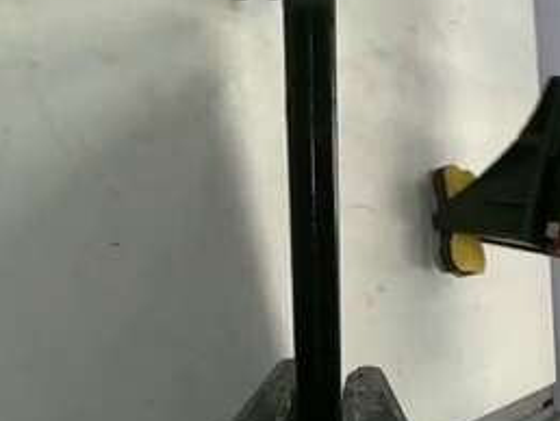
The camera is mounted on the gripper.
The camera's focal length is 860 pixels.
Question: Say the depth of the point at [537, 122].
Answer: 49.7 cm

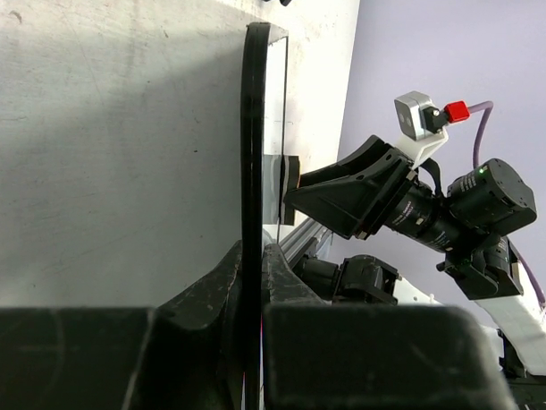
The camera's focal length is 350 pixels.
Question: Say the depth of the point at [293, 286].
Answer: 9.4 cm

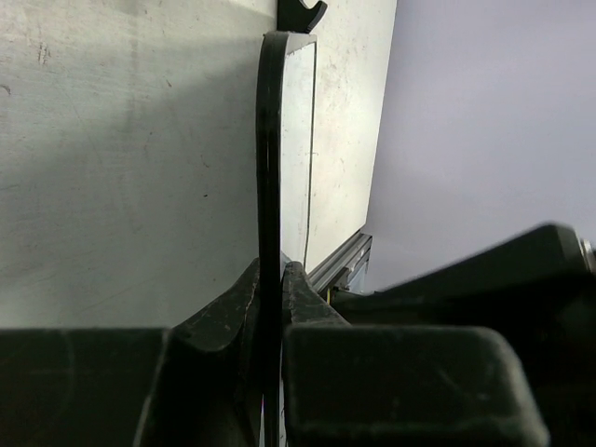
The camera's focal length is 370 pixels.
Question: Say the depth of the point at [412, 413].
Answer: 2.9 cm

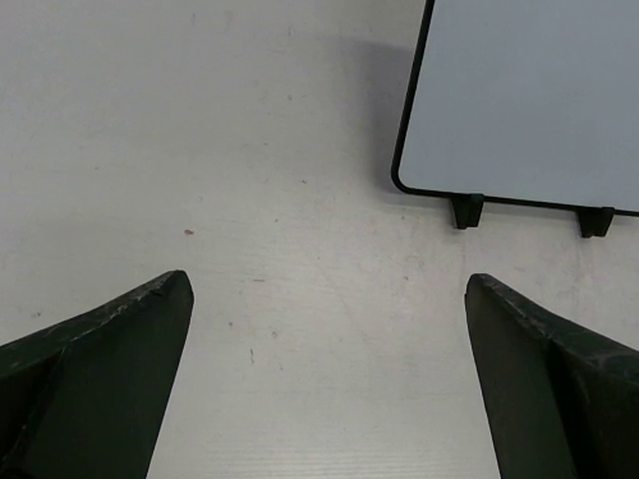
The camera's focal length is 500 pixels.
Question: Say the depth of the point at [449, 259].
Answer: 45.3 cm

